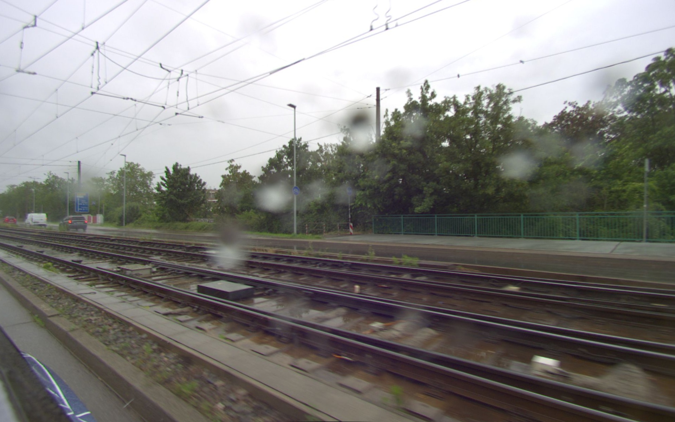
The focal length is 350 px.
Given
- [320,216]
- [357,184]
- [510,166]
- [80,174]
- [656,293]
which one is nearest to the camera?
[656,293]

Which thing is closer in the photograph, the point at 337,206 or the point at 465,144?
the point at 465,144

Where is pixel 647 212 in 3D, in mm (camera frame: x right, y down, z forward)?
(15908, 141, 17716)

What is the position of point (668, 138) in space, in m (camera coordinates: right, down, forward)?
(22.74, -4.67, 23.73)

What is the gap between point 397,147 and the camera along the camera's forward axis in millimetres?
21887

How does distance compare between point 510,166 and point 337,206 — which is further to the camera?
point 337,206

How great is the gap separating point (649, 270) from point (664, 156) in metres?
26.3

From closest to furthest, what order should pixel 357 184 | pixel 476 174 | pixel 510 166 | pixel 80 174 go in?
pixel 510 166
pixel 476 174
pixel 357 184
pixel 80 174

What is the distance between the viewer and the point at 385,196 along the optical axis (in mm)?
24486

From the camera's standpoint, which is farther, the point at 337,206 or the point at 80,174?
the point at 80,174

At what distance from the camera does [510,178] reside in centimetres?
1806

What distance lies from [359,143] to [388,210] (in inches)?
275

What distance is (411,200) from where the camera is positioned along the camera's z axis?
2369 centimetres

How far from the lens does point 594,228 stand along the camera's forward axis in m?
21.6

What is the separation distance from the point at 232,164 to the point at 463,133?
3690 cm

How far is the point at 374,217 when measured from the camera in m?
26.1

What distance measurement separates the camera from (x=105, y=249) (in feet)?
56.0

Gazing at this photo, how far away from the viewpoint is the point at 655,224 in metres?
17.4

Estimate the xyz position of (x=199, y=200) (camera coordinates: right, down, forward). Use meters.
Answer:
(-13.03, -0.87, 34.38)

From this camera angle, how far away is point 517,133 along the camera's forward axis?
72.7 ft

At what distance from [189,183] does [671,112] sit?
44962 millimetres

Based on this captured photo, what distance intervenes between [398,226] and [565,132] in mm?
17454

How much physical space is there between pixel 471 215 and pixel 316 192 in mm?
14979
